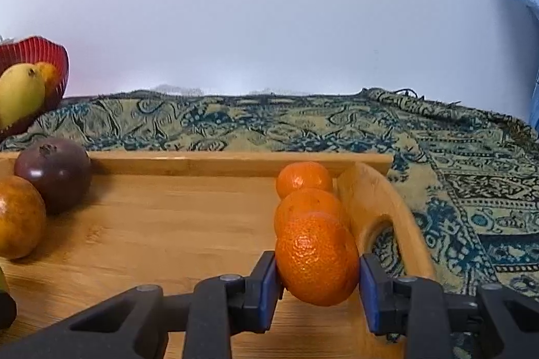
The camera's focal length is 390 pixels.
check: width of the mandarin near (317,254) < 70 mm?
yes

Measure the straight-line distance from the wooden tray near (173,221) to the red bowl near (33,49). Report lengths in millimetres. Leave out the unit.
481

